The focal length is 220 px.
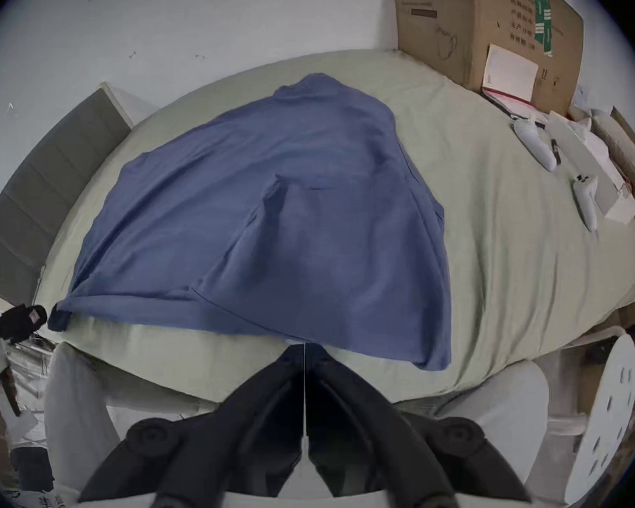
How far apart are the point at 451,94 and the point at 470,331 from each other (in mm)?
520

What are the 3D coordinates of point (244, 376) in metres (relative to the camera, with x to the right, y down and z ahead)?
(-0.064, 0.109, 0.167)

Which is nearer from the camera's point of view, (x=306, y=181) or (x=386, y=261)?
(x=386, y=261)

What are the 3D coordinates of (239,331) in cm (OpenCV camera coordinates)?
(-7.1, 7.1, 18.3)

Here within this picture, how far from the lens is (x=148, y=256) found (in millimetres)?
242

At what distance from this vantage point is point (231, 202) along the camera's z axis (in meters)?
0.261

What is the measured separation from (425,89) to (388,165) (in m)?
0.352

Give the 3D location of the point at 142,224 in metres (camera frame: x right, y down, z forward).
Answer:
(-0.282, -0.049, 0.277)

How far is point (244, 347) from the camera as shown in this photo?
18.0 centimetres

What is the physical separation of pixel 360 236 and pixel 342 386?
15.5cm

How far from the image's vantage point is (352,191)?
237mm

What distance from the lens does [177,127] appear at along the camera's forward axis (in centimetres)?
49.3

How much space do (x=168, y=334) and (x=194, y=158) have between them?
1.023ft

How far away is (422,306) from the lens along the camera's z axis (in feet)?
0.552

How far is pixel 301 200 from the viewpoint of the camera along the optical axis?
236 mm

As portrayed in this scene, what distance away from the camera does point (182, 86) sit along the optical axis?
0.758 metres

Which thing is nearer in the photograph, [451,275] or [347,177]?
[451,275]

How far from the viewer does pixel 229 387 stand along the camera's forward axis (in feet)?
0.534

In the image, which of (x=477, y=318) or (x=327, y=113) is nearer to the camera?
(x=477, y=318)

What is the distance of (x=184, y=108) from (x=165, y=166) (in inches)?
19.56

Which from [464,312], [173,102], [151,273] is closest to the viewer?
[464,312]

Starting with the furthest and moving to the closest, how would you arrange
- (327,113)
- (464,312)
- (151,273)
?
(327,113) → (151,273) → (464,312)

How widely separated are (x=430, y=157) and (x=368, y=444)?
0.310 meters
